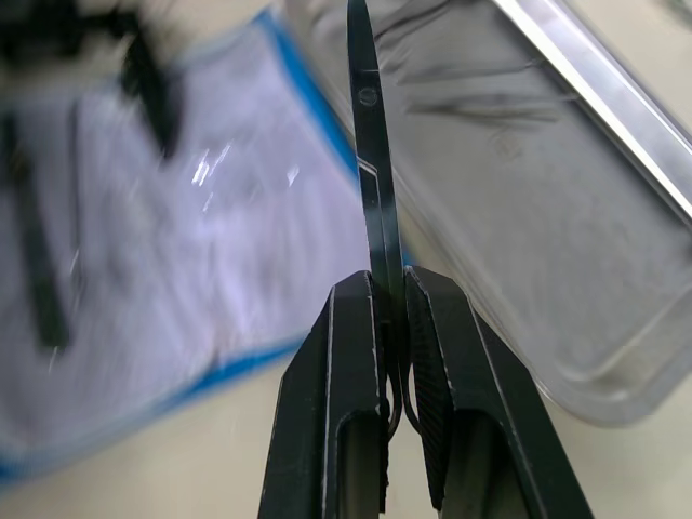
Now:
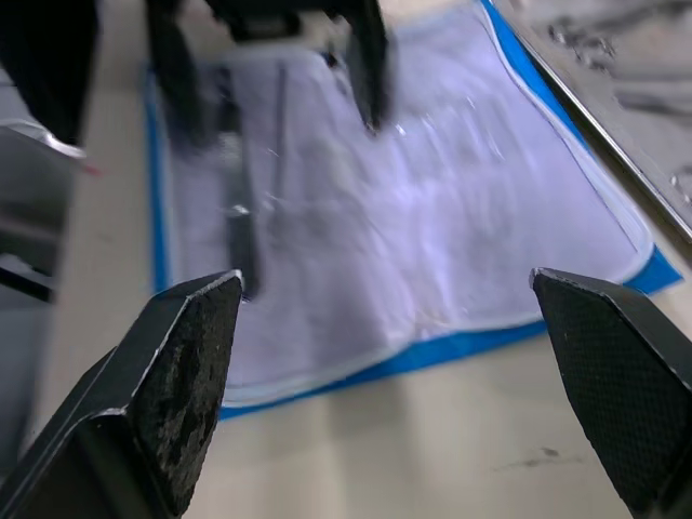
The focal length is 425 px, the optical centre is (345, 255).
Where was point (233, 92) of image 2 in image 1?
[20, 141]
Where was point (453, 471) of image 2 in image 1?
[250, 468]
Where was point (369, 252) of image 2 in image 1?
[169, 294]
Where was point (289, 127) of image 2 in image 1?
[84, 175]
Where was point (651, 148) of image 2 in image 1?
[431, 151]
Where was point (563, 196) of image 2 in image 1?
[340, 217]
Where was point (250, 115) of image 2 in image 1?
[41, 167]
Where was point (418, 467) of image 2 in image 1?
[221, 471]
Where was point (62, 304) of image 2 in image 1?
out of view
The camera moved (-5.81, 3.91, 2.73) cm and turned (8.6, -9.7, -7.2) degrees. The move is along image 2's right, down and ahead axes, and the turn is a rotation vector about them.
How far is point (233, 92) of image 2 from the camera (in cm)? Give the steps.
Same point in image 1: (20, 141)
Lens distortion: small
With the camera's turn undone = (20, 141) rotated by (-8.6, 9.7, 7.2) degrees = (140, 185)
Shift in x = 140 - 233 = -93 px
Pixels from centre = 140 - 345 = -205 px
Depth = (focal length × move right - pixels from centre × move ahead) / shift = (425 × (-5.81) - (-205) × 2.73) / (-93) = (-2469.25 - (-559.65)) / (-93) = -1909.6 / (-93) = 20.5 cm
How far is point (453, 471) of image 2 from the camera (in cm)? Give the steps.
Same point in image 1: (250, 468)
Lens distortion: small
With the camera's turn undone = (250, 468) rotated by (-8.6, 9.7, 7.2) degrees = (287, 536)
Shift in x = 287 - 453 = -166 px
Pixels from centre = 287 - 345 = -58 px
Depth = (focal length × move right - pixels from centre × move ahead) / shift = (425 × (-5.81) - (-58) × 2.73) / (-166) = (-2469.25 - (-158.34)) / (-166) = -2310.91 / (-166) = 13.9 cm
